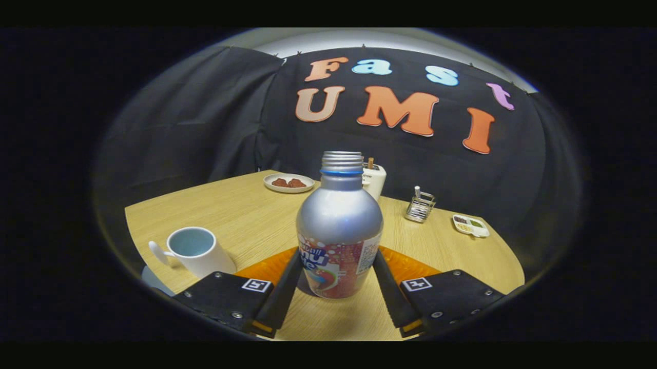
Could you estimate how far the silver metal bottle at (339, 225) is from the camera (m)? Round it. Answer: 0.09
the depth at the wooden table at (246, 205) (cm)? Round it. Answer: 43
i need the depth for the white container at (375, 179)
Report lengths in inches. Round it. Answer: 20
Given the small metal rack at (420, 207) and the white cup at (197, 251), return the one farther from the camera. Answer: small metal rack
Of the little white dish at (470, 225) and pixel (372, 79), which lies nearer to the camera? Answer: little white dish at (470, 225)
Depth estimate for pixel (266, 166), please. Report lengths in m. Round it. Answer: 0.94
